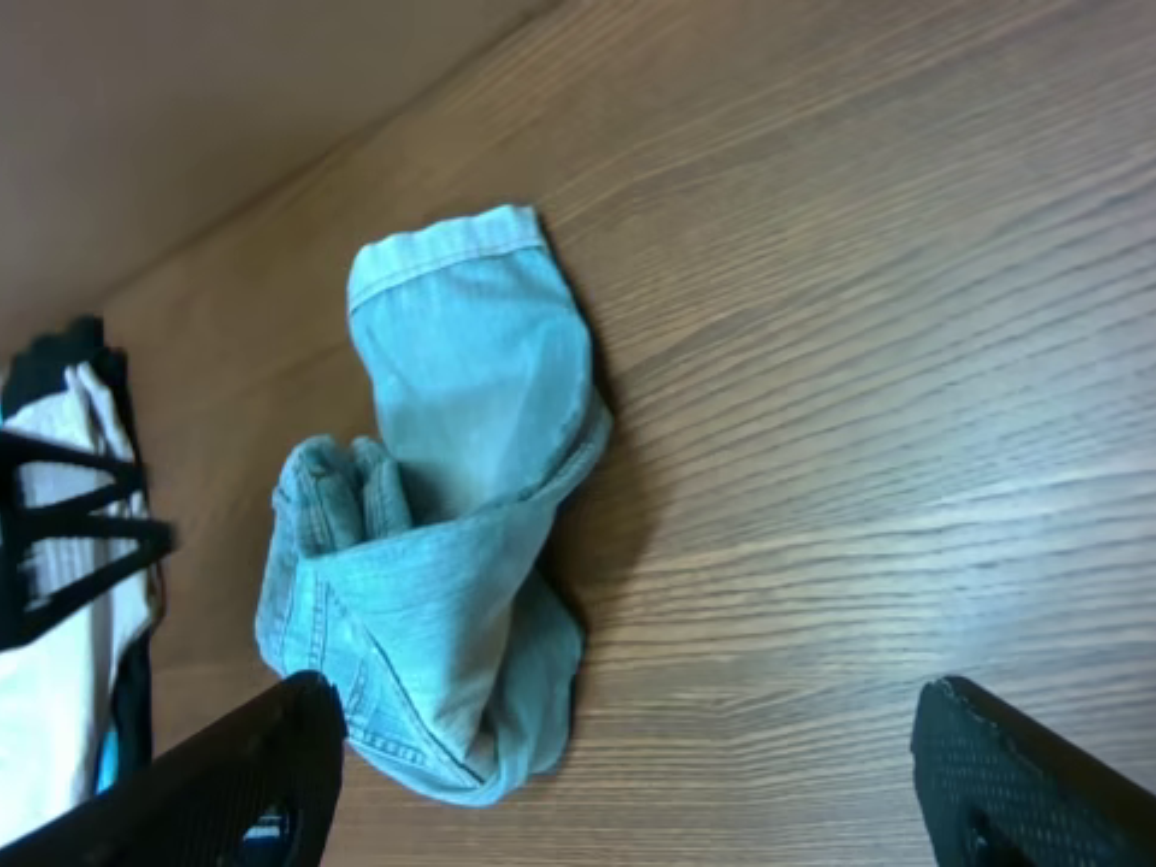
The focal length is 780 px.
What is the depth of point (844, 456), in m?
0.377
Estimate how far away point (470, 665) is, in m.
0.352
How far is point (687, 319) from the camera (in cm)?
43.3
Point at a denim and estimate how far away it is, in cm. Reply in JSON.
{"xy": [410, 605], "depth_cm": 34.4}
